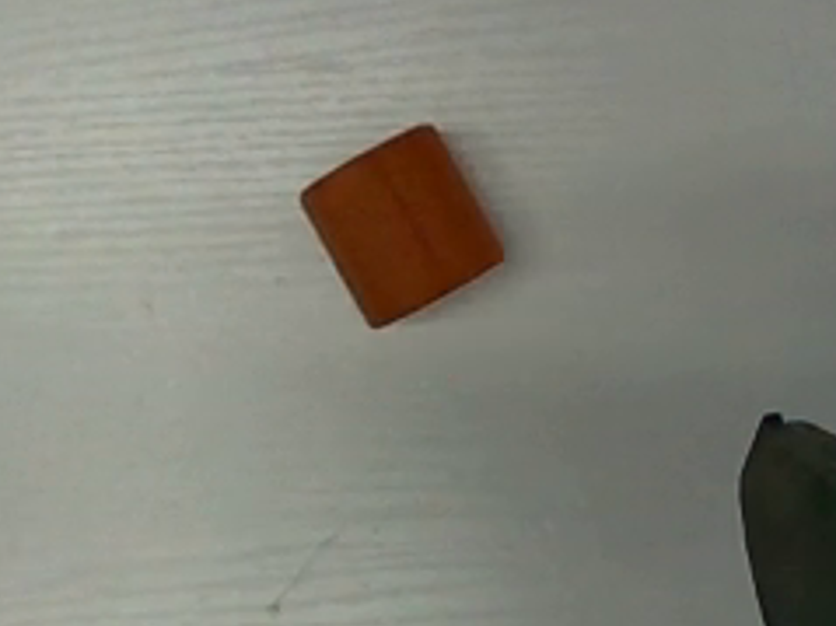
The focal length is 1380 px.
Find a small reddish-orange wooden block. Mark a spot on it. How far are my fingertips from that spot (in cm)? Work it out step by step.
Where the fingertips would meet: at (324, 449), depth ≈ 14.9 cm
Small reddish-orange wooden block: at (400, 225), depth ≈ 24.7 cm
Ahead = object depth − fingertip depth = 24.7 − 14.9 = 9.8 cm
Right of the fingertips ≈ 1.4 cm
Down from the fingertips ≈ -2.6 cm
Distance = √(ahead² + right² + down²) = √(9.8² + 1.4² + (-2.6)²) = 10.2 cm
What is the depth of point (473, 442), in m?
0.273
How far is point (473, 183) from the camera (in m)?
0.271
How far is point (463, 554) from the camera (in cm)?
27.4
